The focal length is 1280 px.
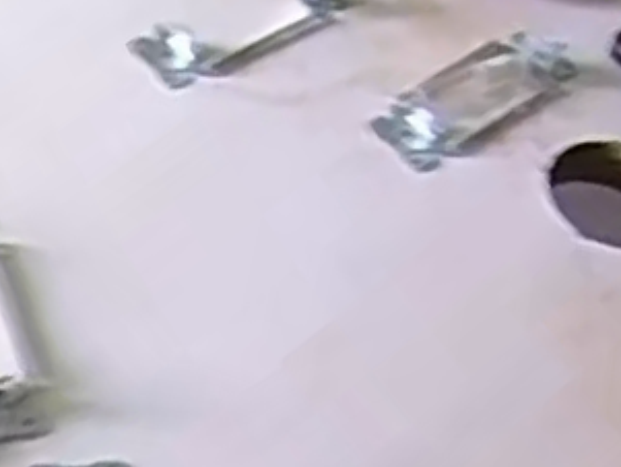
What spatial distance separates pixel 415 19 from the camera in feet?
1.986

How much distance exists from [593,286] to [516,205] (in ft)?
0.154

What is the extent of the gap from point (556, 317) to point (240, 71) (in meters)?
0.172

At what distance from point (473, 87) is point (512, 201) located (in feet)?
0.205

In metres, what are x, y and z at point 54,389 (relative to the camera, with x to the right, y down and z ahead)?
(-0.091, 0.056, 0.454)

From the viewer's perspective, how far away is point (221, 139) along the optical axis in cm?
54.6

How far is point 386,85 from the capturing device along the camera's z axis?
0.568 m

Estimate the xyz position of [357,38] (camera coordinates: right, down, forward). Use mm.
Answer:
(22, -89, 590)

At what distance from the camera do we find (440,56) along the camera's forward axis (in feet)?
1.914

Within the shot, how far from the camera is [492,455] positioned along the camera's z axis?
18.51 inches

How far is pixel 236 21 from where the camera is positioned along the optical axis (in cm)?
58.0

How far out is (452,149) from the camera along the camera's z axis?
55.6 cm

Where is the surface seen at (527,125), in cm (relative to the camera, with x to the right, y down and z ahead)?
(9.2, -4.7, 56.4)

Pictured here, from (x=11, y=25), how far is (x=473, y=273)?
0.763 feet

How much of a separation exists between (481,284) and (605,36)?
6.13 inches

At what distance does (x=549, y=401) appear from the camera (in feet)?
1.583

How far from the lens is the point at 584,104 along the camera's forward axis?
0.578 meters

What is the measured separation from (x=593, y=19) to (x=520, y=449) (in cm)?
23.1
